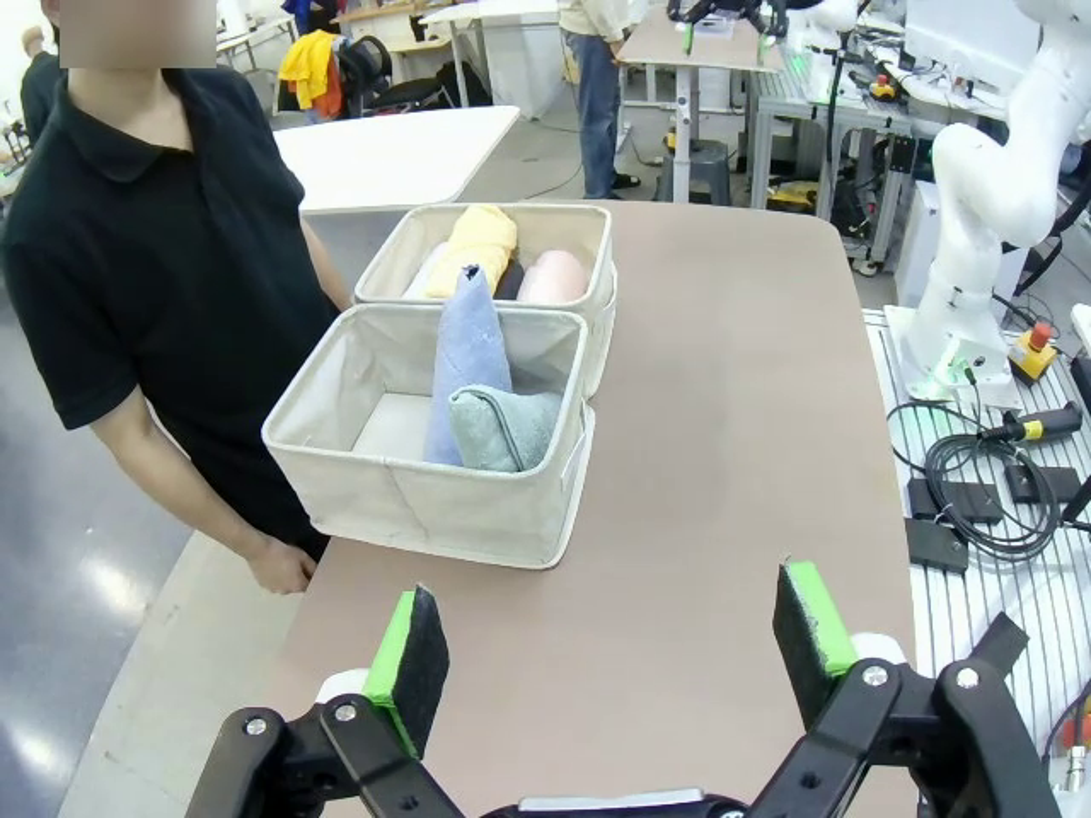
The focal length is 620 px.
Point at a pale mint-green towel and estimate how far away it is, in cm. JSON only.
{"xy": [502, 430], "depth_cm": 48.6}
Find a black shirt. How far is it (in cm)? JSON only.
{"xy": [161, 271], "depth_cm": 53.0}
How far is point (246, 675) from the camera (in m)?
1.381
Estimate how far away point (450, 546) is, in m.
0.580
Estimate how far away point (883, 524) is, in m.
0.568
